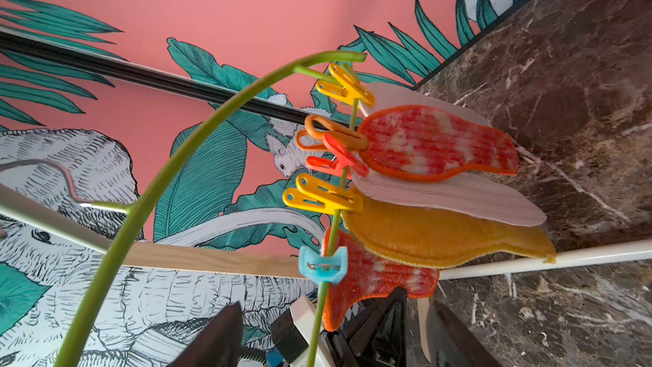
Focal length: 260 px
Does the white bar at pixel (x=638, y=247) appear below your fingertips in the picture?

no

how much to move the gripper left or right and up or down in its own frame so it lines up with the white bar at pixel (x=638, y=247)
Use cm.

24.0cm to the right, 5.5cm down

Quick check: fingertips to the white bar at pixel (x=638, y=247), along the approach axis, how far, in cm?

9.6cm

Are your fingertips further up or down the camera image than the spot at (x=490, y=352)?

up

